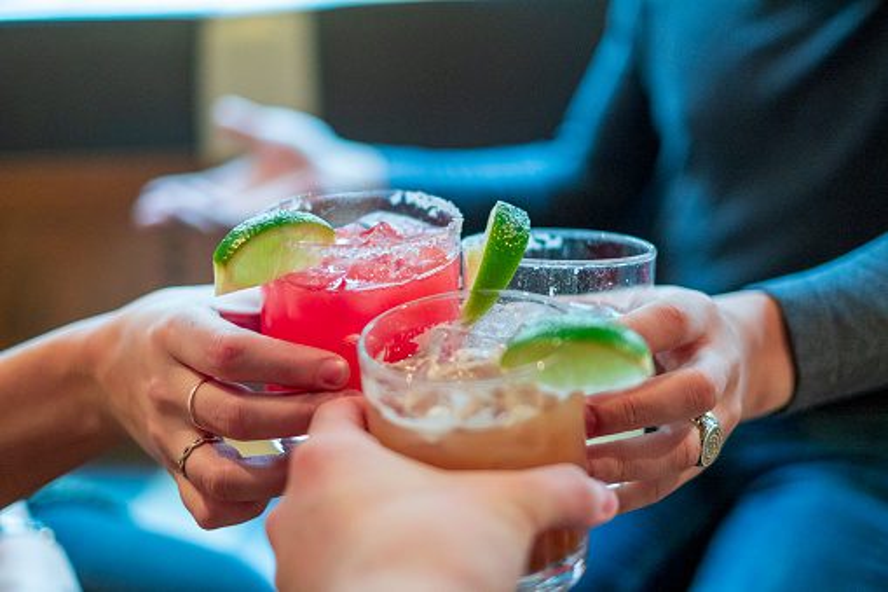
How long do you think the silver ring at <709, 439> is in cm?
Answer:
approx. 2.3 centimeters
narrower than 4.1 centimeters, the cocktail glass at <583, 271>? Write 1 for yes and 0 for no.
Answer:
0
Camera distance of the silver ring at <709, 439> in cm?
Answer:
approx. 68.6 centimeters
